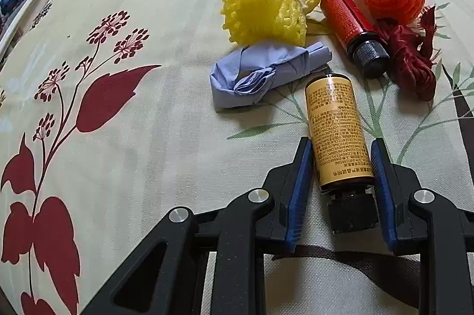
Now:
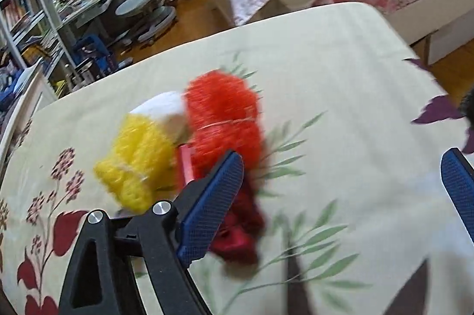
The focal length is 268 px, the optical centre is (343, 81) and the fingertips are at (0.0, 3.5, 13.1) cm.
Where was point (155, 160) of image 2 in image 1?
out of view
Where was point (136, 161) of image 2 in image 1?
out of view
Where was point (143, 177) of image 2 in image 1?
[303, 5]
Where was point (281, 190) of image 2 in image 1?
[436, 46]
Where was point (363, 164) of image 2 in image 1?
out of view
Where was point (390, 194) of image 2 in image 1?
out of view
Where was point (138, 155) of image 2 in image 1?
out of view
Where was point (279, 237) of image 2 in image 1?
[445, 80]
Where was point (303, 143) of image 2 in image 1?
[442, 18]
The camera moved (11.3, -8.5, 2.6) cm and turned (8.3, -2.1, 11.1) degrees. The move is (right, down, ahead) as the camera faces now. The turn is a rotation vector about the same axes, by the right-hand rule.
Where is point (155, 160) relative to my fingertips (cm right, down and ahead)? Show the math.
In image 1: out of view, so can't triangulate
Depth: about 15.0 cm
Right of the camera: about -13.4 cm
Down from the camera: about 5.7 cm
Offset = (right, down, depth) - fingertips = (-13.4, 5.7, 15.0) - (0.0, 3.5, 13.1) = (-13.4, 2.2, 1.9) cm
Would closing now pinch that exact spot? no
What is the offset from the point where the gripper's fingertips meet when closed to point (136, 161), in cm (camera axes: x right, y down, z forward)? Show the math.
In image 1: out of view, so can't triangulate
Depth: about 14.0 cm
Right of the camera: about -14.6 cm
Down from the camera: about 5.7 cm
Offset = (right, down, depth) - fingertips = (-14.6, 5.7, 14.0) - (0.0, 3.5, 13.1) = (-14.6, 2.2, 0.9) cm
Would closing now pinch that exact spot? no
